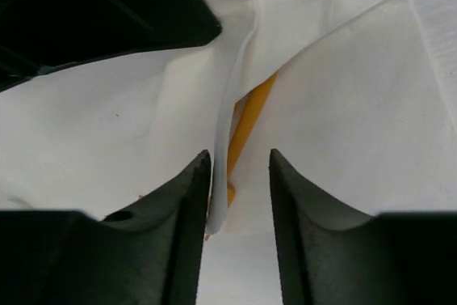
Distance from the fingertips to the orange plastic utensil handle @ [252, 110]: 1.3 inches.
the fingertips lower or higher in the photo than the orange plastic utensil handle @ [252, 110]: Lower.
